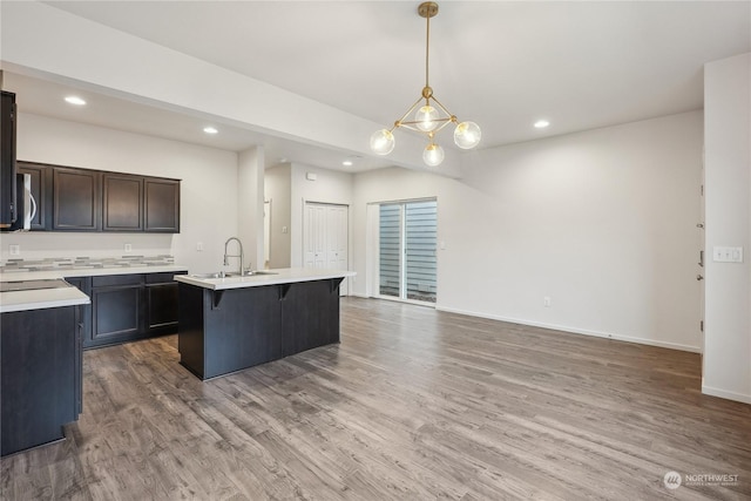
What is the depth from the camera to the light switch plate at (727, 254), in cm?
290.2
